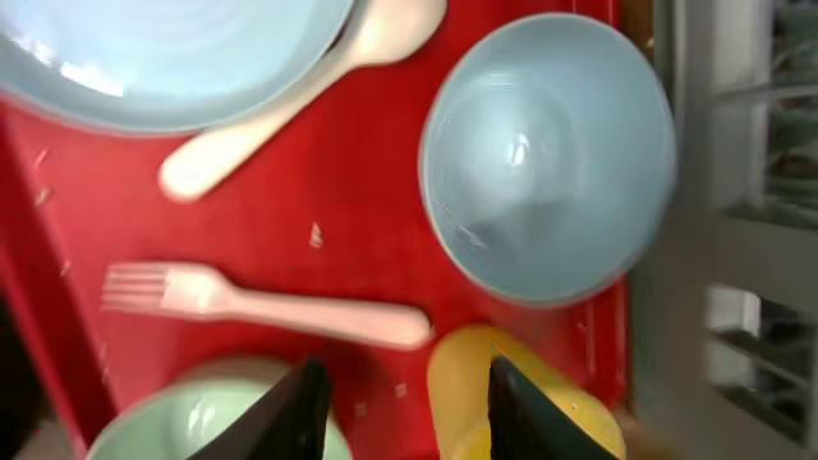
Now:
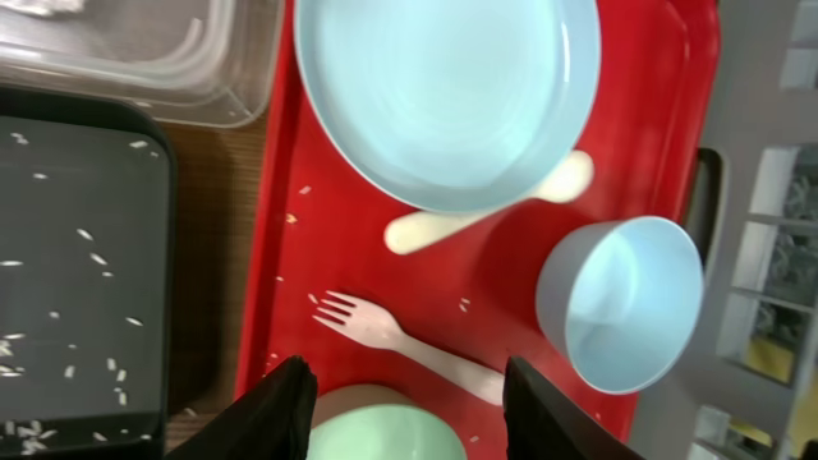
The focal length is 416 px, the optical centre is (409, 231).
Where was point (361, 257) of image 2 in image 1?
[151, 214]
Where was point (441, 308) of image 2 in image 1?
[287, 247]
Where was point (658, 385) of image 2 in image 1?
[654, 268]
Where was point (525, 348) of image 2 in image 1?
[432, 268]
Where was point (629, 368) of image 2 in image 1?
[573, 260]
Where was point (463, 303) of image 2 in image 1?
[315, 232]
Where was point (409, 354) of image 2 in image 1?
[263, 312]
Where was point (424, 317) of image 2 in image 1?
[269, 263]
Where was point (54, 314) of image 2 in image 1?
out of view
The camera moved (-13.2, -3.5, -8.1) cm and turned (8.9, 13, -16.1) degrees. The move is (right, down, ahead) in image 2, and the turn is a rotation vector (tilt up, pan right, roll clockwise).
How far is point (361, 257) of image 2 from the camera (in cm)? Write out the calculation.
Match in image 1: (151, 214)
Lens distortion: small
Without the rotation = (151, 214) rotated by (-8.9, -13, 16.1) degrees = (10, 182)
Shift in x = 10 - 361 = -351 px
Pixels from centre = 10 - 409 = -399 px
Depth = (focal length * move right - pixels from centre * move ahead) / shift = (416 * (-13.2) - (-399) * (-8.1)) / (-351) = (-5491.2 - 3231.9) / (-351) = -8723.1 / (-351) = 24.9 cm
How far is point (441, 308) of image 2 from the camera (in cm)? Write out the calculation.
Match in image 1: (287, 247)
Lens distortion: small
Without the rotation = (287, 247) rotated by (-8.9, -13, 16.1) degrees = (165, 264)
Shift in x = 165 - 441 = -276 px
Pixels from centre = 165 - 409 = -244 px
Depth = (focal length * move right - pixels from centre * move ahead) / shift = (416 * (-13.2) - (-244) * (-8.1)) / (-276) = (-5491.2 - 1976.4) / (-276) = -7467.6 / (-276) = 27.1 cm
